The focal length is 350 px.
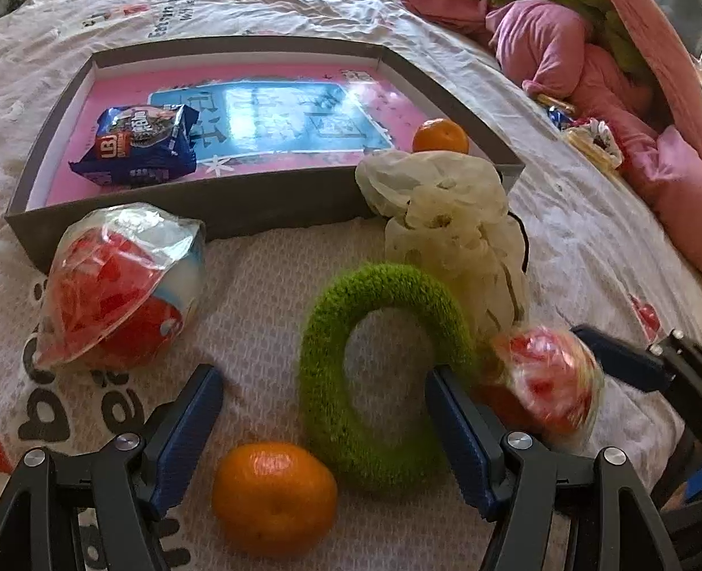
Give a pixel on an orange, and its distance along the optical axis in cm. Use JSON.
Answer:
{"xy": [275, 499], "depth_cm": 8.3}

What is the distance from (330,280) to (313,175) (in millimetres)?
47

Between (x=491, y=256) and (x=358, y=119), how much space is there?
6.84 inches

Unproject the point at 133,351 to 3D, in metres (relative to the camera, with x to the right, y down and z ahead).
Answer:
(-0.065, 0.020, 0.090)

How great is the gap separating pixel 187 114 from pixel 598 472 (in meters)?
0.250

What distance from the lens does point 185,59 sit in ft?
0.809

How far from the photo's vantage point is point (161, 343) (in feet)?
0.320

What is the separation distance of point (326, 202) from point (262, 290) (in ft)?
0.179

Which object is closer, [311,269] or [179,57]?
[311,269]

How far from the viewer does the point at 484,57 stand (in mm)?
615

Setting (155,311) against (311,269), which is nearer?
(155,311)

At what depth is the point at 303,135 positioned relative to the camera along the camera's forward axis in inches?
8.53

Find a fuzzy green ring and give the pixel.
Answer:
(327, 400)

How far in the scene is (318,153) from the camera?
0.207m

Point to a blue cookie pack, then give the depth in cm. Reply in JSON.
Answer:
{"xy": [140, 147], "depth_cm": 14.2}

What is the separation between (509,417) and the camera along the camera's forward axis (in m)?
0.104

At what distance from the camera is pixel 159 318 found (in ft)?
0.302

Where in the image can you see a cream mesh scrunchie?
(447, 206)

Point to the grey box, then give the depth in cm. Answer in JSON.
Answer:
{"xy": [265, 206], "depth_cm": 15.3}

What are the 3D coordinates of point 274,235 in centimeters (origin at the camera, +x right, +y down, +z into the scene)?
(-3.6, -2.4, 16.2)

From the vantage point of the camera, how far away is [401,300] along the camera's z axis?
0.109 m

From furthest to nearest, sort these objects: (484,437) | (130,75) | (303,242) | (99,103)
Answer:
(130,75) > (99,103) > (303,242) > (484,437)
